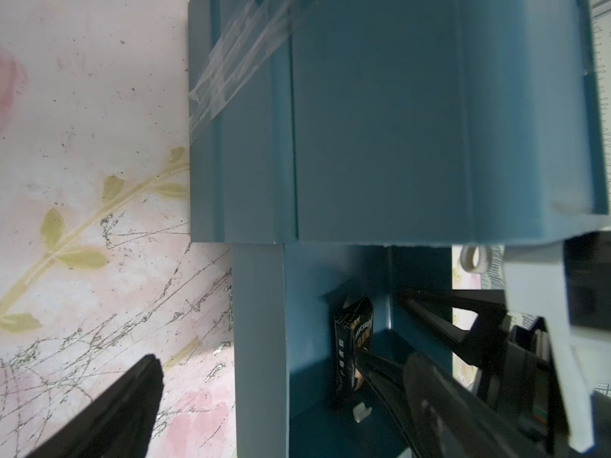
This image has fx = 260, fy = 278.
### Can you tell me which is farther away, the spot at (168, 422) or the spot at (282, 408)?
Between the spot at (168, 422) and the spot at (282, 408), the object deeper in the scene is the spot at (168, 422).

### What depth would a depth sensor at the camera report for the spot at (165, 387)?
Looking through the camera, the spot at (165, 387) is about 20.7 centimeters away.

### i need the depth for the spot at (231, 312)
Along the camera's viewing axis, the spot at (231, 312) is 24.5 centimeters out.

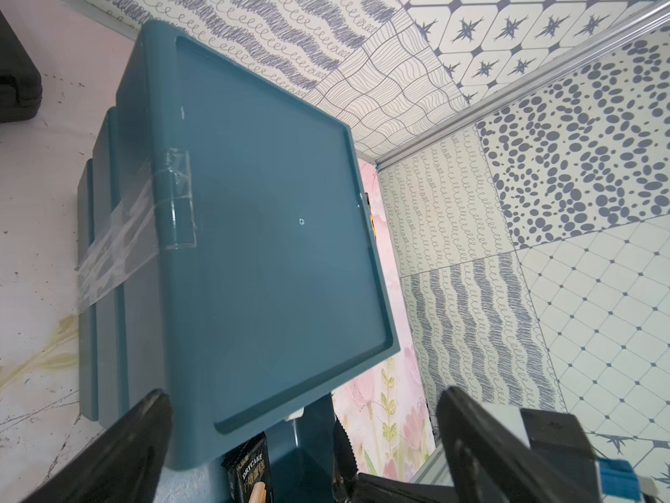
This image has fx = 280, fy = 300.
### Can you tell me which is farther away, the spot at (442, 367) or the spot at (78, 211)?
Between the spot at (442, 367) and the spot at (78, 211), the object deeper in the scene is the spot at (442, 367).

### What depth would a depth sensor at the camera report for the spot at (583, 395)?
Looking through the camera, the spot at (583, 395) is about 62.5 centimeters away.

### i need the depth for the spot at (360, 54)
Along the camera's viewing axis, the spot at (360, 54) is 51.3 centimeters out.

